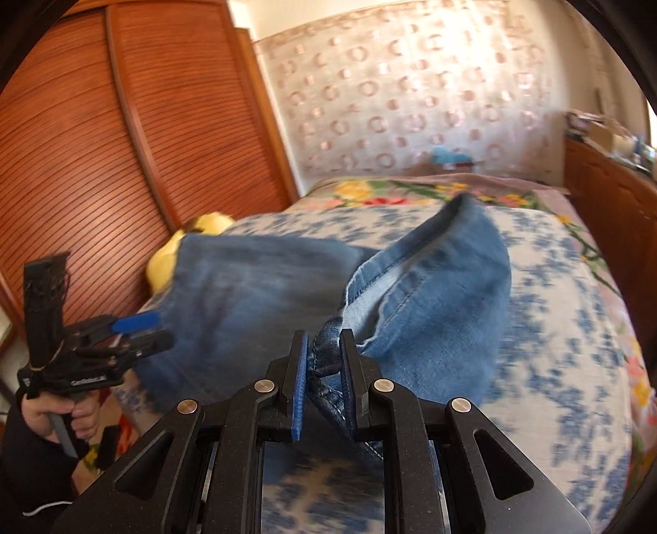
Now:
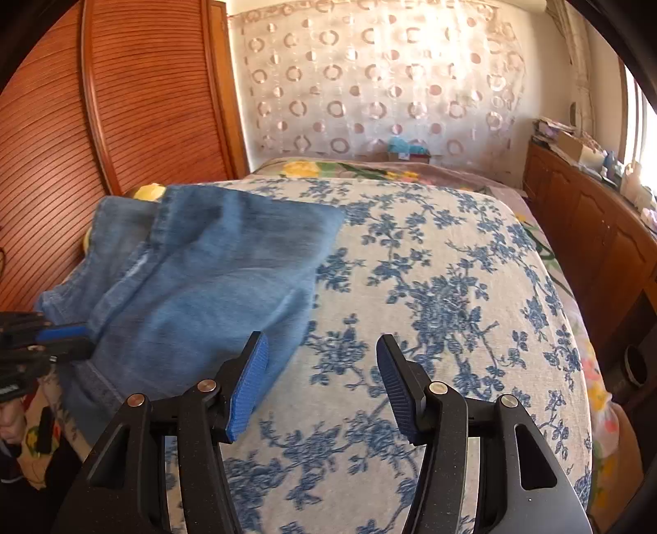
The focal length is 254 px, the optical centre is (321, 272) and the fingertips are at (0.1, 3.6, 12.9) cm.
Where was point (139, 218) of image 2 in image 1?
[228, 253]
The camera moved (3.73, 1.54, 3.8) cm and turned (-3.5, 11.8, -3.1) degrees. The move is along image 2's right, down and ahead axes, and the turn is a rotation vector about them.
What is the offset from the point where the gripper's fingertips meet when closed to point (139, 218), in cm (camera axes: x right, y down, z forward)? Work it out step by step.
In image 1: (228, 253)
Lens distortion: too large to triangulate
Estimated depth ≈ 23.6 cm
Right of the camera ≈ -21.3 cm
Down from the camera ≈ -6.3 cm
Offset = (right, down, depth) − fingertips = (-21.3, -6.3, 23.6) − (0.1, 3.6, 12.9) = (-21.4, -9.9, 10.7) cm
Would closing now pinch that exact spot? no
